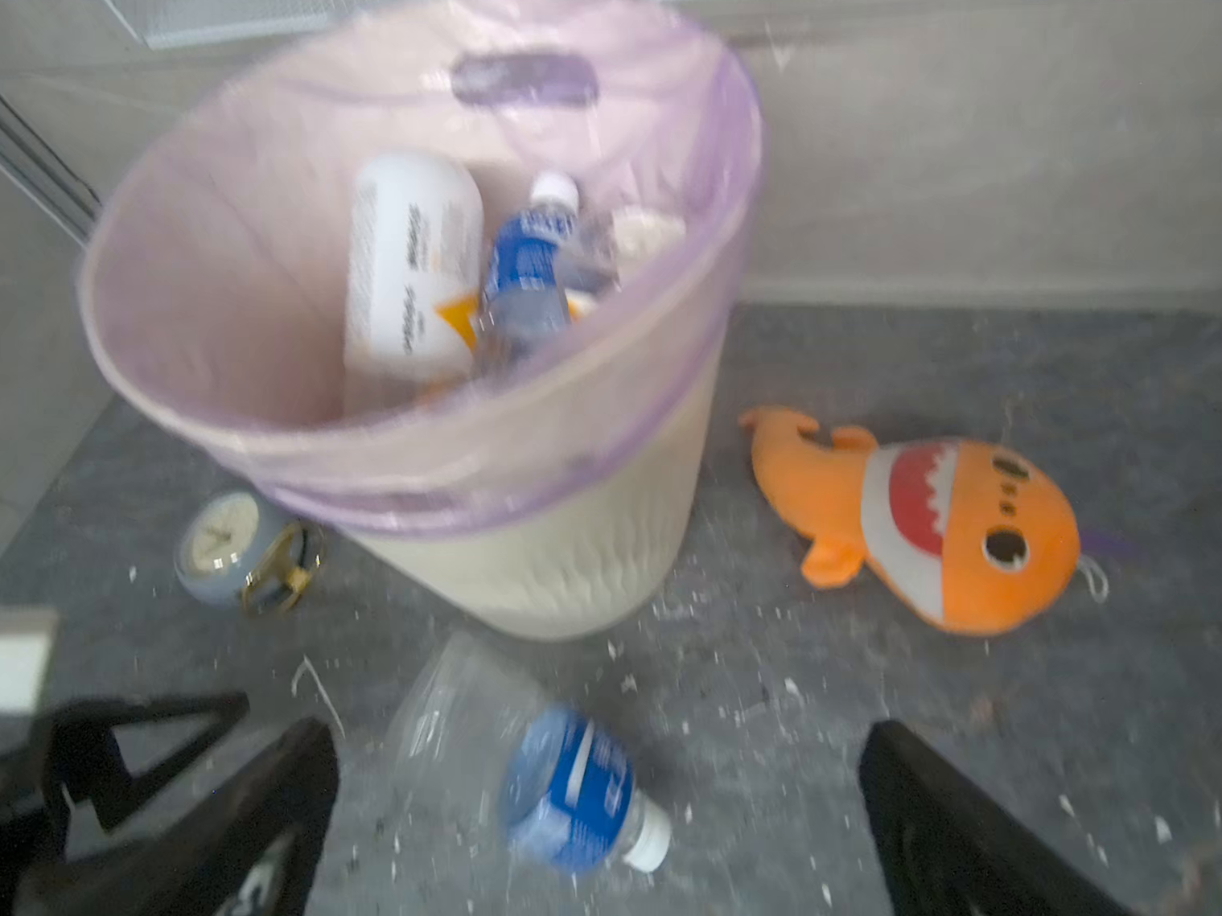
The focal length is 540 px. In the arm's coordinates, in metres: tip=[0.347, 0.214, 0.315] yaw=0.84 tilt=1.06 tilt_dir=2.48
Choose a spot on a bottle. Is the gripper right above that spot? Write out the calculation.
Bottle: at (590, 817)
Where the gripper would land: (655, 797)
Error right in the image ~ -0.030 m
Error up in the image ~ -0.010 m
Image right, in the arm's axes = (cos(yaw), sin(yaw)) = (cos(0.84), sin(0.84)) = (0.667, 0.745)
Image up, in the arm's axes = (-sin(yaw), cos(yaw)) = (-0.745, 0.667)
Move = error right * image right + error up * image up = -0.030 * (0.667, 0.745) + (-0.010) * (-0.745, 0.667) = (-0.013, -0.029) m
New position = tip + move = (0.347, 0.214) + (-0.013, -0.029) = (0.334, 0.185) m
Length of the move = sqrt((-0.013)**2 + (-0.029)**2) = 0.032 m
Lined up (within 0.02 m)? 0.032 >= 0.02, so no
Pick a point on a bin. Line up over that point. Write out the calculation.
Bin: at (520, 488)
Where the gripper would land: (655, 797)
Error right in the image ~ -0.031 m
Error up in the image ~ 0.075 m
Image right, in the arm's axes = (cos(yaw), sin(yaw)) = (cos(0.84), sin(0.84)) = (0.667, 0.745)
Image up, in the arm's axes = (-sin(yaw), cos(yaw)) = (-0.745, 0.667)
Move = error right * image right + error up * image up = -0.031 * (0.667, 0.745) + 0.075 * (-0.745, 0.667) = (-0.077, 0.027) m
New position = tip + move = (0.347, 0.214) + (-0.077, 0.027) = (0.270, 0.241) m
Length of the move = sqrt((-0.077)**2 + 0.027**2) = 0.082 m
Lined up already (within 0.02 m)? 0.082 >= 0.02, so no
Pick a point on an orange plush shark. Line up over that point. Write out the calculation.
Orange plush shark: at (954, 519)
Where the gripper would land: (655, 797)
Error right in the image ~ 0.187 m
Error up in the image ~ 0.125 m
Image right, in the arm's axes = (cos(yaw), sin(yaw)) = (cos(0.84), sin(0.84)) = (0.667, 0.745)
Image up, in the arm's axes = (-sin(yaw), cos(yaw)) = (-0.745, 0.667)
Move = error right * image right + error up * image up = 0.187 * (0.667, 0.745) + 0.125 * (-0.745, 0.667) = (0.032, 0.223) m
New position = tip + move = (0.347, 0.214) + (0.032, 0.223) = (0.379, 0.437) m
Length of the move = sqrt(0.032**2 + 0.223**2) = 0.225 m
Lined up already (within 0.02 m)? 0.225 >= 0.02, so no
